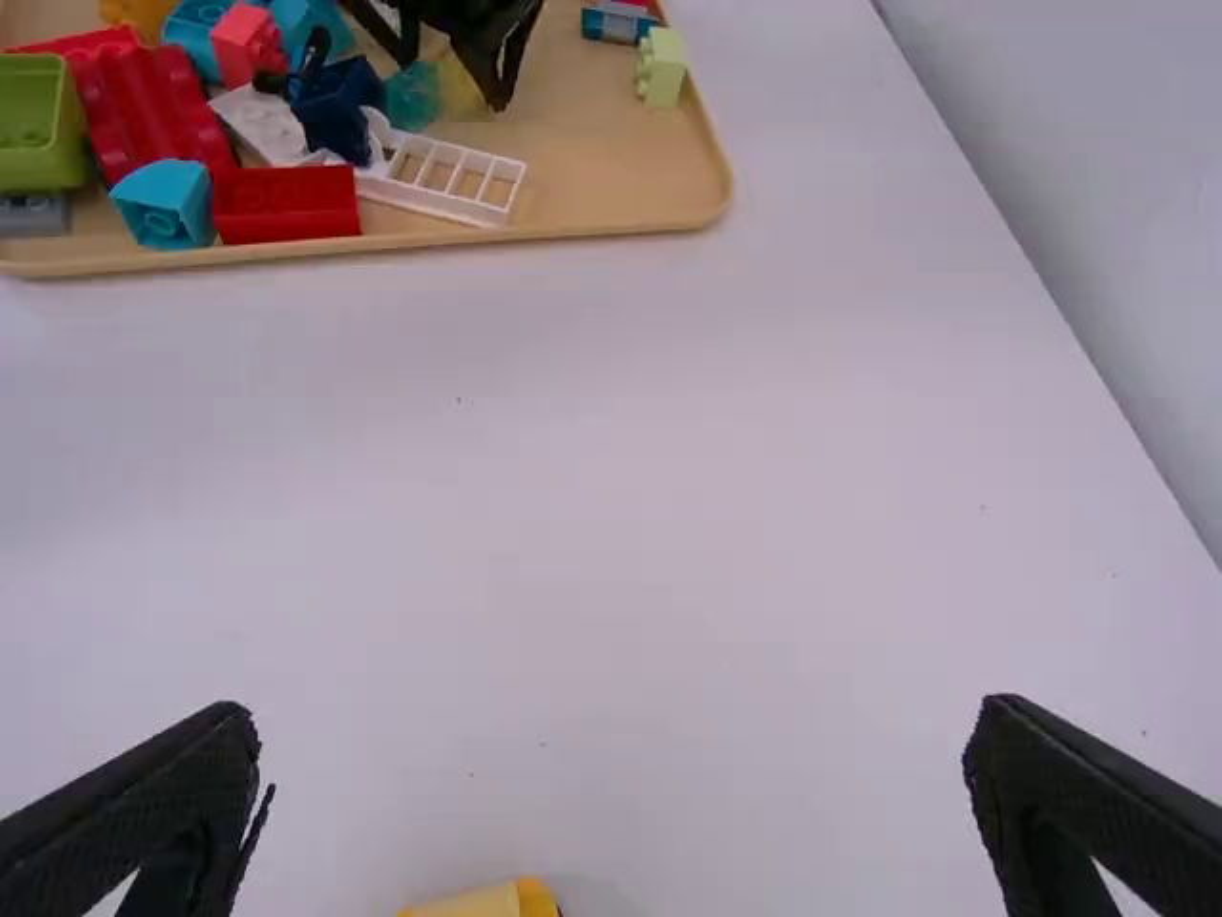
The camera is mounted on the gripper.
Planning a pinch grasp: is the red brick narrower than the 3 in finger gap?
Yes

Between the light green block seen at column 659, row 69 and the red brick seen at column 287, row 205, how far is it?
8.9 in

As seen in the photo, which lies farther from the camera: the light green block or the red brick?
The light green block

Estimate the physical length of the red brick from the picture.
2.5 in

